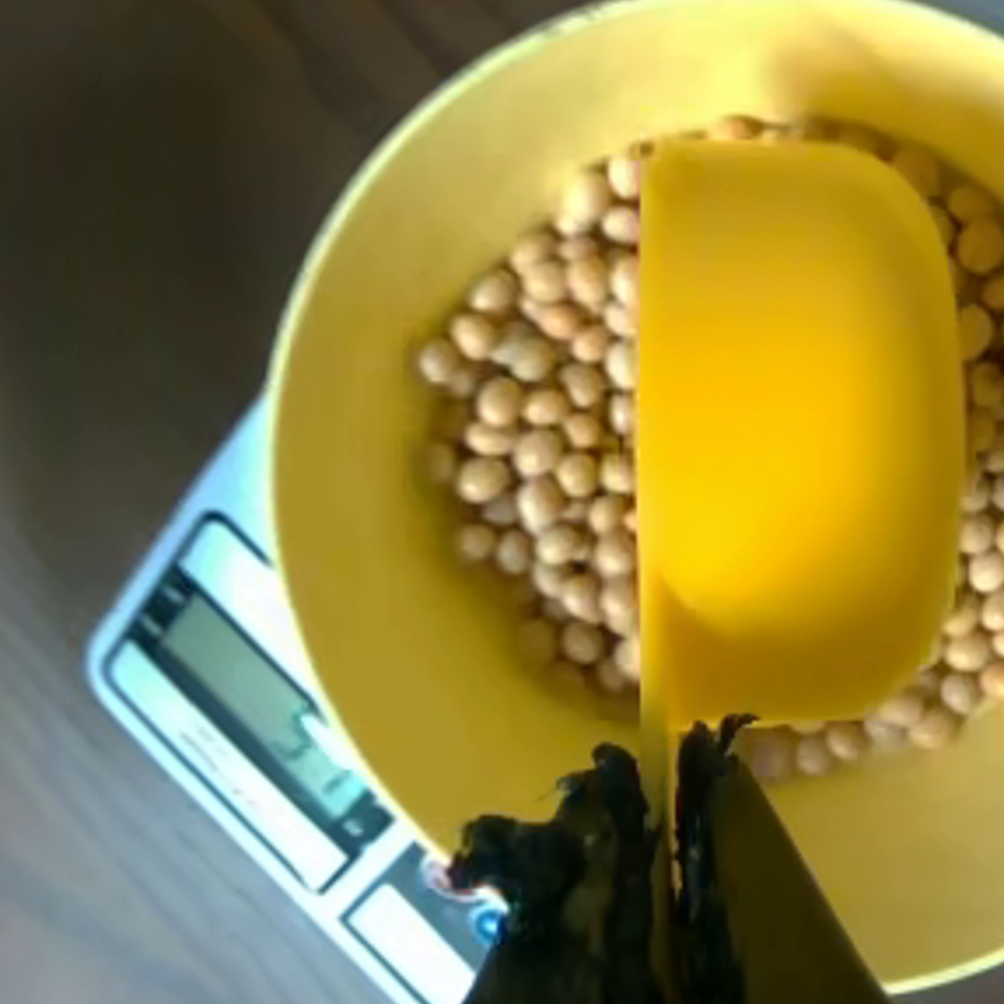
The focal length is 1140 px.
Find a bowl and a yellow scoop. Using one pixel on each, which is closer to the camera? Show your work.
Bowl: pixel (365, 351), depth ≈ 15.1 cm
Yellow scoop: pixel (788, 421), depth ≈ 10.1 cm
Depths: 10.1 < 15.1
Answer: yellow scoop
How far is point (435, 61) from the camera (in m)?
0.215
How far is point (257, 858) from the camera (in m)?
0.257
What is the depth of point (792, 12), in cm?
12.3
